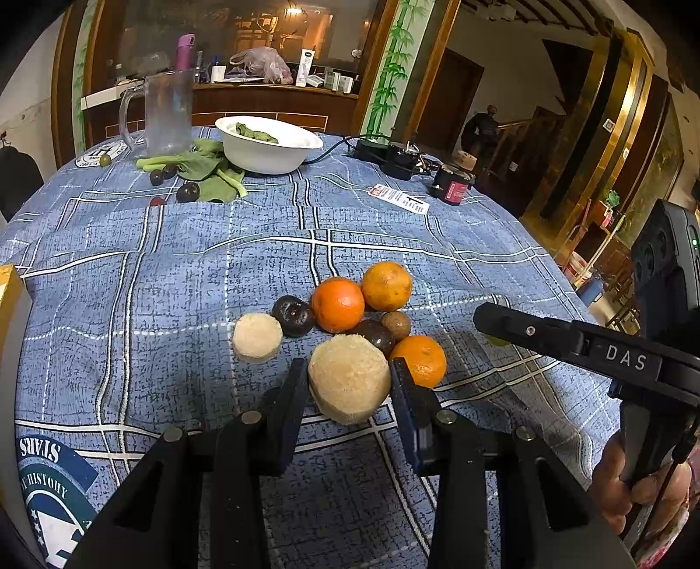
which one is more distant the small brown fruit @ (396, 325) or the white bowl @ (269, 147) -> white bowl
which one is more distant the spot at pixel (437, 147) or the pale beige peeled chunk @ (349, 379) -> spot at pixel (437, 147)
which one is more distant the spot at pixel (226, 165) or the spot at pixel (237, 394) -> spot at pixel (226, 165)
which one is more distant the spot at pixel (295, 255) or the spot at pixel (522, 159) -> spot at pixel (522, 159)
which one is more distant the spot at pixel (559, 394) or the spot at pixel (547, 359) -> spot at pixel (547, 359)
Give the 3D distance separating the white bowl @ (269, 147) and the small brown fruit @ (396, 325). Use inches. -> 9.6
